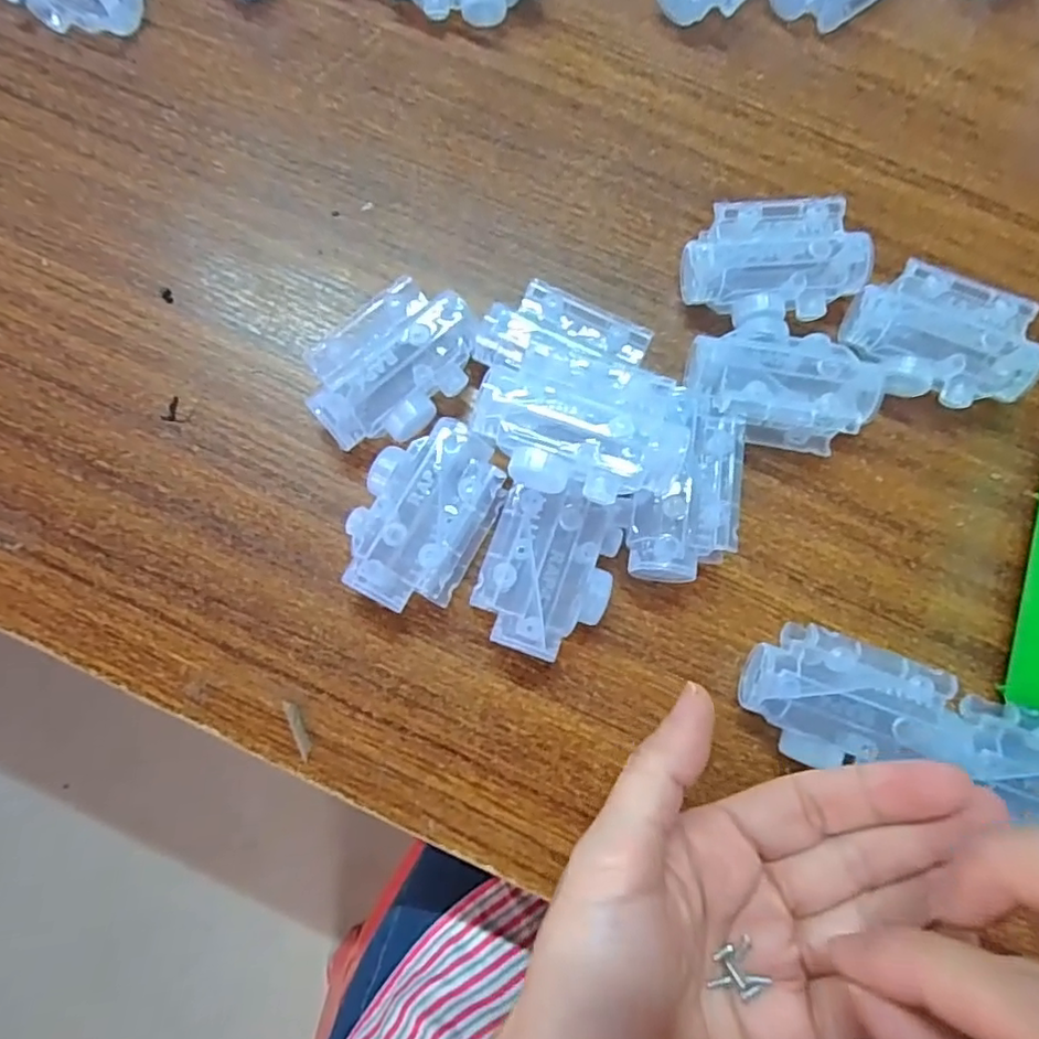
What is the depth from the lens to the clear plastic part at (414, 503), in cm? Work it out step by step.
Opposite edges: (468, 427), (375, 602)
Physical size across the line of sight ≈ 7.2 cm
Size in pixels = √((468 - 375)² + (602 - 427)²) = 198 px
Focal length ≈ 650 px
Distance = focal length · physical size / size in pixels = 650 · 7.2 / 198 = 23.6 cm
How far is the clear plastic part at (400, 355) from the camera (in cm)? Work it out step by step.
Opposite edges: (322, 426), (468, 307)
Physical size across the line of sight ≈ 7.2 cm
Size in pixels = √((468 - 322)² + (426 - 307)²) = 188 px
Distance = focal length · physical size / size in pixels = 650 · 7.2 / 188 = 24.9 cm
